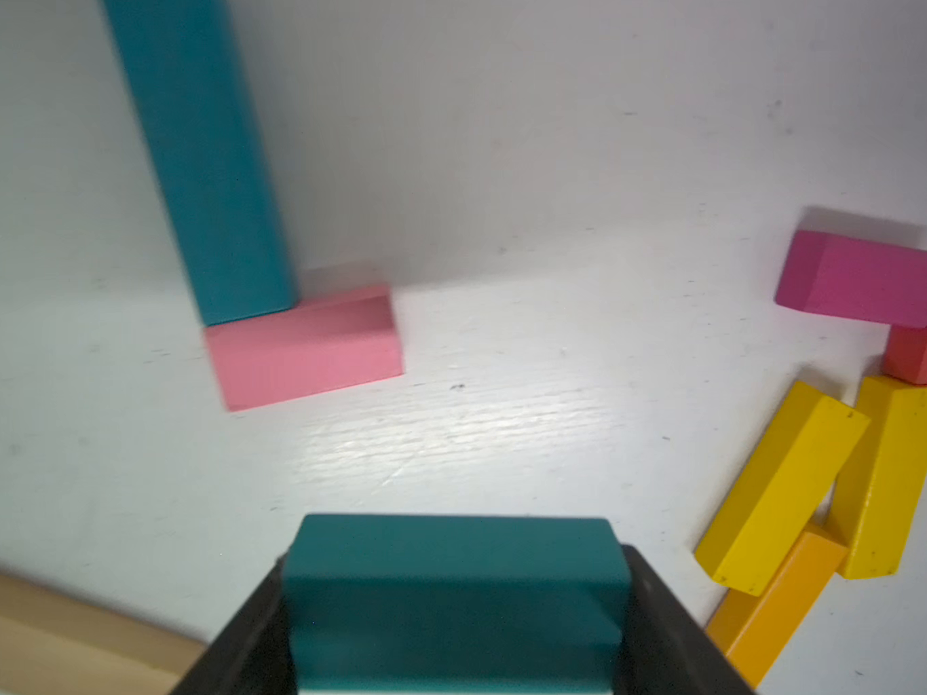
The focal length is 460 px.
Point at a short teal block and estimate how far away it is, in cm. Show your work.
Pixel: (435, 603)
Edges: (286, 601), (626, 606)
Size in pixels = √((626 - 286)² + (606 - 601)²) = 340 px
Actual size ≈ 5.9 cm
Depth = focal length × actual size / size in pixels = 460 × 5.9 / 340 = 8.0 cm
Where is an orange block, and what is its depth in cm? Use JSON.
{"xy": [751, 626], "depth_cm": 21.1}
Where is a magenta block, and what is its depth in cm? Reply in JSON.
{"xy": [851, 278], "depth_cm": 17.1}
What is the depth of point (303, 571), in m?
0.08
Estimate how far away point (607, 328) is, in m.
0.18
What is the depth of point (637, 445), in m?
0.19
